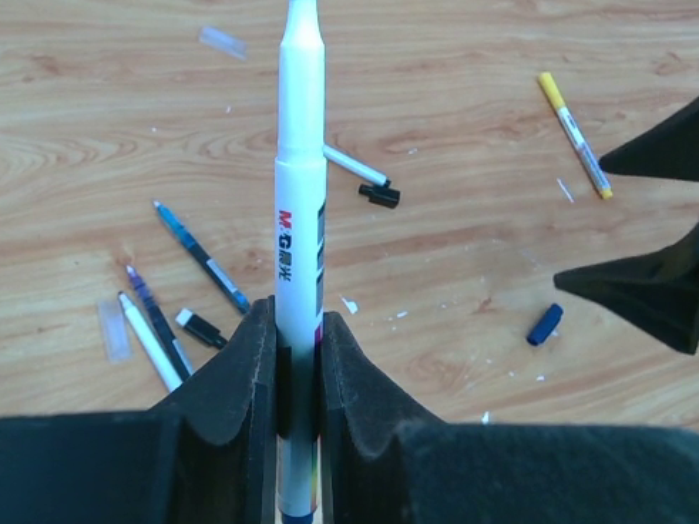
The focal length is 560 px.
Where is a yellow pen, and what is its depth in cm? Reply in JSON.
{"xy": [545, 80], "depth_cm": 55.9}
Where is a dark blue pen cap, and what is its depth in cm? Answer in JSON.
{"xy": [540, 333], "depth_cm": 44.9}
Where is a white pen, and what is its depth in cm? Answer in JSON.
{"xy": [167, 373], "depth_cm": 36.8}
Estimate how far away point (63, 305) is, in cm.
37.4
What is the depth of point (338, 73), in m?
0.505
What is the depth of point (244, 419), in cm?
7.6
